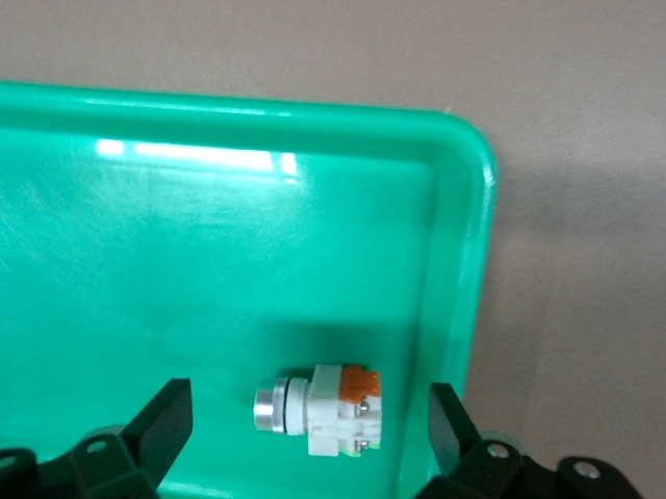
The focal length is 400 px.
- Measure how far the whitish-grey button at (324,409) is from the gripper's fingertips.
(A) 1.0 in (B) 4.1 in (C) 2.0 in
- (A) 1.0 in
